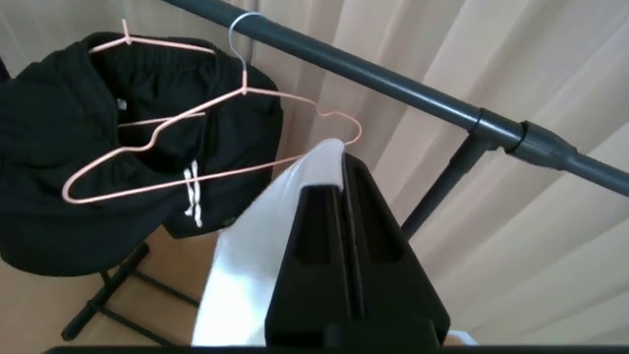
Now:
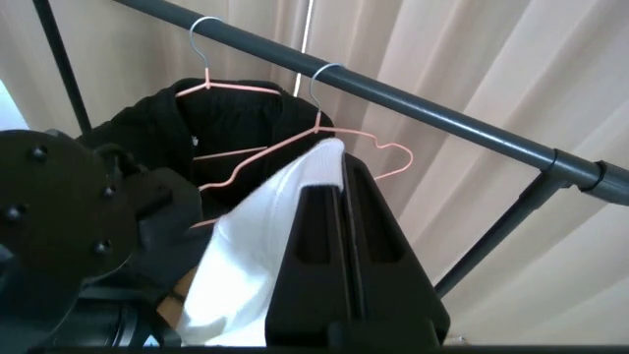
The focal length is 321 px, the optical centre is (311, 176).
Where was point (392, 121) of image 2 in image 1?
[353, 92]
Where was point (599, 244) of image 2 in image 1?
[551, 217]
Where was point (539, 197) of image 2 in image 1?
[467, 160]
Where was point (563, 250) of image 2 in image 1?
[518, 224]
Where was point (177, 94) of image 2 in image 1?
[91, 50]
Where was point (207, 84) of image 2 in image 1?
[127, 38]
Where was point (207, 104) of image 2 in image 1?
[133, 63]
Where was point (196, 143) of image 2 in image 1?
[124, 106]
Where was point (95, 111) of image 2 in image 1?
hidden
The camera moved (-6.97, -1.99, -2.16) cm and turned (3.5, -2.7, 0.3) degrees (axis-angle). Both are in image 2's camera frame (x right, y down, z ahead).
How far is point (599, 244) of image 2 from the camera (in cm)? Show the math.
Match in image 1: (551, 217)
Lens distortion: small
Without the rotation = (551, 217) rotated by (-3.5, 2.7, -0.3) degrees = (578, 238)
Shift in x = 578 - 599 = -21 px
Pixels from centre = 578 - 311 = 267 px
Depth = (focal length * move right - pixels from centre * move ahead) / shift = (321 * (-6.97) - 267 * (-2.16)) / (-21) = (-2237.37 - (-576.72)) / (-21) = -1660.65 / (-21) = 79.1 cm
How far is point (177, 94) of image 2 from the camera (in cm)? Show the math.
Match in image 1: (91, 50)
Lens distortion: small
Without the rotation = (91, 50) rotated by (-3.5, 2.7, -0.3) degrees = (116, 77)
Shift in x = 116 - 177 = -61 px
Pixels from centre = 116 - 311 = -195 px
Depth = (focal length * move right - pixels from centre * move ahead) / shift = (321 * (-6.97) - (-195) * (-2.16)) / (-61) = (-2237.37 - 421.2) / (-61) = -2658.57 / (-61) = 43.6 cm
